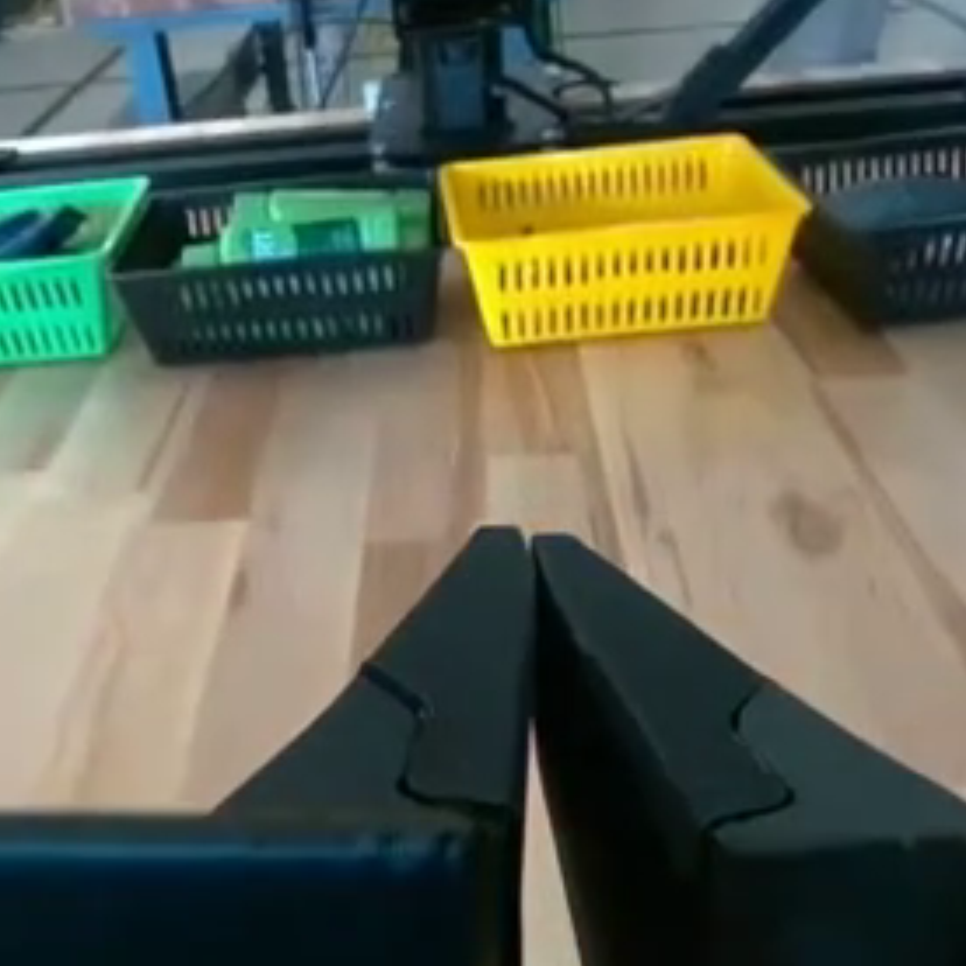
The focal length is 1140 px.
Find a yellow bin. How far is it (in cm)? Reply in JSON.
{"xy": [628, 239], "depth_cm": 48.3}
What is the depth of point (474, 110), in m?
0.718
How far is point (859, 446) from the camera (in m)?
0.422
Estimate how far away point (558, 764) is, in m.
0.088
